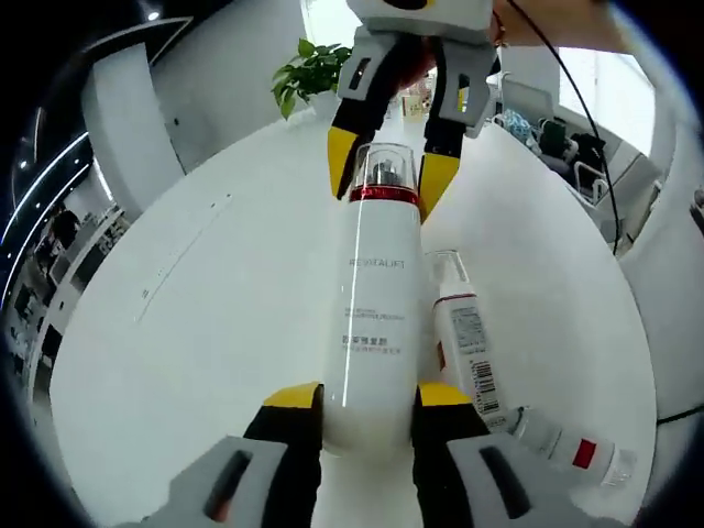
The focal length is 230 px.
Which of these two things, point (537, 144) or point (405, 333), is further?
point (537, 144)

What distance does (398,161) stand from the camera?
0.122 metres

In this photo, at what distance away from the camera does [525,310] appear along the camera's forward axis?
0.141 metres

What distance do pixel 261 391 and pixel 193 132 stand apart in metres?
3.311

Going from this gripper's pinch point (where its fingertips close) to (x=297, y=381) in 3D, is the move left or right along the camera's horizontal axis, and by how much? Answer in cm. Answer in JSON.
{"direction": "left", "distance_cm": 3.9}

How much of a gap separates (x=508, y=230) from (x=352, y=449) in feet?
0.756

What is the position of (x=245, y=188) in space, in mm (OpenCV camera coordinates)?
(-213, -165, 364)

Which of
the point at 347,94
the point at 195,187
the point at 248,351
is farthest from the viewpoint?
the point at 195,187

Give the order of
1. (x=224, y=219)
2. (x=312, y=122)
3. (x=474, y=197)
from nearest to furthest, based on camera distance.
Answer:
(x=474, y=197) < (x=224, y=219) < (x=312, y=122)

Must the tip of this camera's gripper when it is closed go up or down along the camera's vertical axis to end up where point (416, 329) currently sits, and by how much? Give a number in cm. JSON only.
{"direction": "up", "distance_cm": 2.9}

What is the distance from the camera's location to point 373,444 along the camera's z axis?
75 mm

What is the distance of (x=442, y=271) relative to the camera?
141 mm

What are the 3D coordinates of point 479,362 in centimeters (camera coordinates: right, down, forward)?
(5.7, 4.1, 9.8)

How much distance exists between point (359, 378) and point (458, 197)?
240 mm

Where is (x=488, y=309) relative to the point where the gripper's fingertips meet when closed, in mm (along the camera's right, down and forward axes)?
(93, -29, 24)

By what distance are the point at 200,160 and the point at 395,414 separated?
3409 mm

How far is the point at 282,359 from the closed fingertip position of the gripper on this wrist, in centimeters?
5.6

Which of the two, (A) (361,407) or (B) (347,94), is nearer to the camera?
(A) (361,407)

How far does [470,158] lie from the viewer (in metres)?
0.329

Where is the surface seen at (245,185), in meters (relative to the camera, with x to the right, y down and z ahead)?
(-0.223, -0.179, 0.379)

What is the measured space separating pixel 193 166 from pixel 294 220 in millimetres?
3315

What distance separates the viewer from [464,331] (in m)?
0.110

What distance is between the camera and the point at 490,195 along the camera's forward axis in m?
0.247

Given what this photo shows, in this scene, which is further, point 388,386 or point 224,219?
point 224,219

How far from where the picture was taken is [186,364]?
145mm

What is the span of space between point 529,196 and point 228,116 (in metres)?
2.893

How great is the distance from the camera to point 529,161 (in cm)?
32.9
